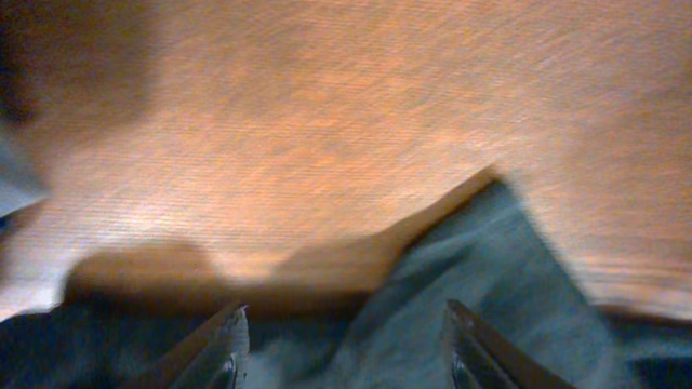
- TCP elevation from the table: 7 centimetres
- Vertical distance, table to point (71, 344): 2 centimetres
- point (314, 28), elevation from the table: 0 centimetres
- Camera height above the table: 16 centimetres
